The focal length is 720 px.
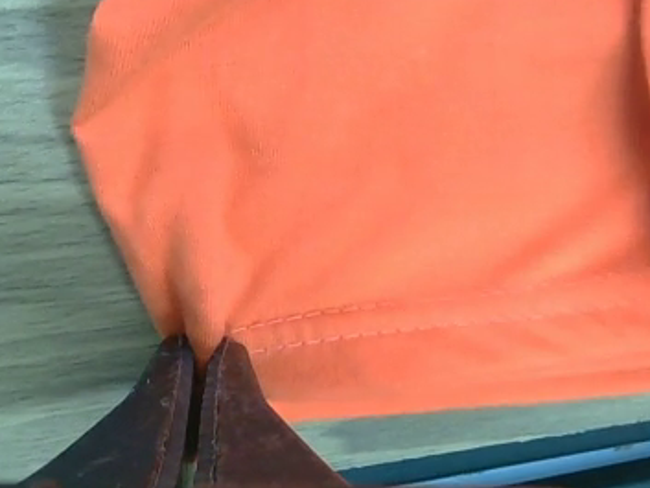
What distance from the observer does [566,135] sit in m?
0.159

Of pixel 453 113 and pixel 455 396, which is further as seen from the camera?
pixel 455 396

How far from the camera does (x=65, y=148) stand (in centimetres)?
11.7

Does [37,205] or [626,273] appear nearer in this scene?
[37,205]

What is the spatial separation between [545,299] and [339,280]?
0.055m

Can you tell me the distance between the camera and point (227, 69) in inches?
4.82

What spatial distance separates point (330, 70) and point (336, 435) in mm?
93

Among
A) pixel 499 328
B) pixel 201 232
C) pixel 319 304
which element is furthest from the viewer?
pixel 499 328

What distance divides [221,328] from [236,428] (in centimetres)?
4.6

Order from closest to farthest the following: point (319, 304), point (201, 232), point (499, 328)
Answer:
1. point (201, 232)
2. point (319, 304)
3. point (499, 328)

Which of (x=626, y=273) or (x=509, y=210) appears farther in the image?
(x=626, y=273)

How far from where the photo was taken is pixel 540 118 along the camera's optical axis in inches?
6.07

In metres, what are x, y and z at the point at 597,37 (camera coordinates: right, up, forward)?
(0.053, 0.040, 0.151)

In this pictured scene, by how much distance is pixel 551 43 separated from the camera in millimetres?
147

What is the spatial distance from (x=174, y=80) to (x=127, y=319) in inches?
1.90

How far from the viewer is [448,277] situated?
0.162 meters

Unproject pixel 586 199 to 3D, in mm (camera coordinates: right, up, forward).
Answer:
(57, 10, 168)

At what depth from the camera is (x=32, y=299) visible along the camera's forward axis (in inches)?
5.04

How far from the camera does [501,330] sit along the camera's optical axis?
0.565 ft

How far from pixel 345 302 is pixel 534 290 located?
0.159 ft

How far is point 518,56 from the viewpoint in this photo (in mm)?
146

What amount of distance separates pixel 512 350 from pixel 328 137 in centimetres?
7.4

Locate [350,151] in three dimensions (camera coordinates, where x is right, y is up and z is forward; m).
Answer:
(0.004, 0.017, 0.139)
